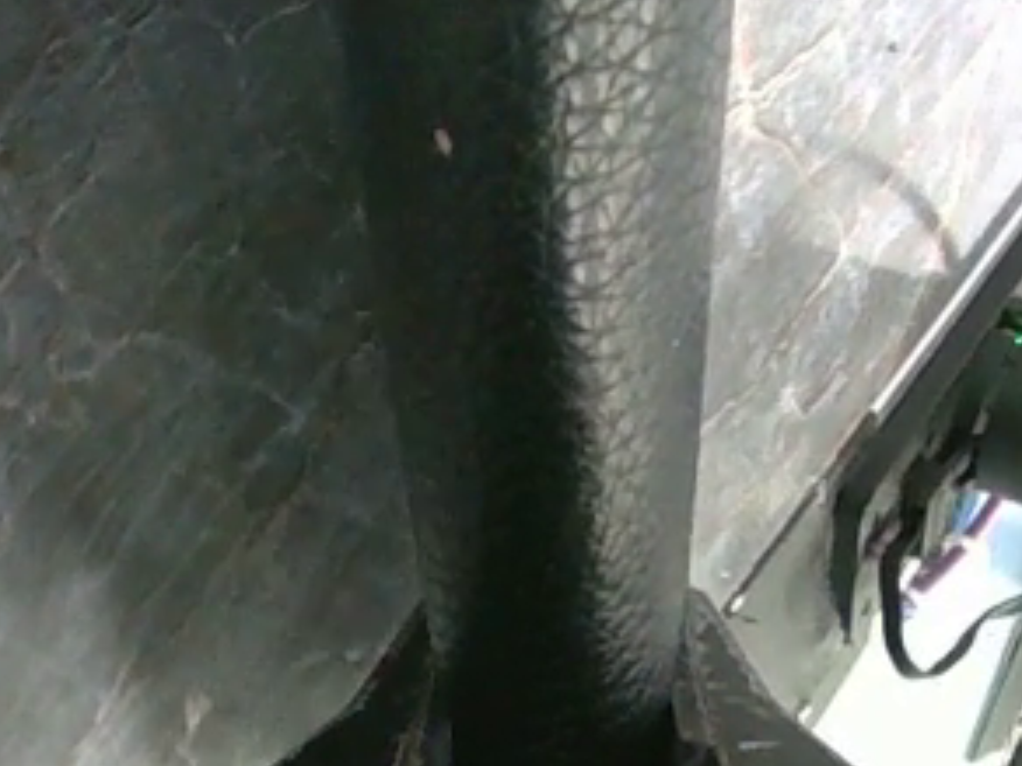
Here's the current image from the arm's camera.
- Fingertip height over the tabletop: 0.050 metres.
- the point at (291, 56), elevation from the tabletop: 0.000 metres.
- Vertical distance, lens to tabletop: 0.111 metres.
